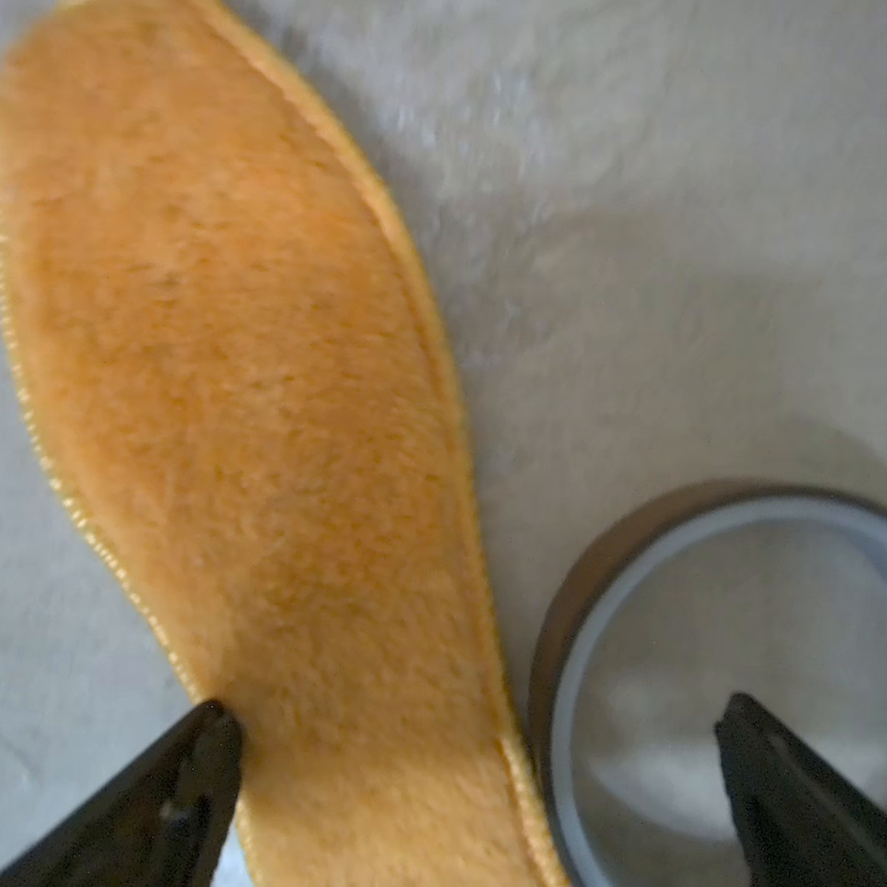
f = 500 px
### Would taping a card over the left half of the image leave the fuzzy orange insole mostly uncovered?
no

### If the photo were rotated 180 degrees, which side would the fuzzy orange insole end up on, right or left?
right

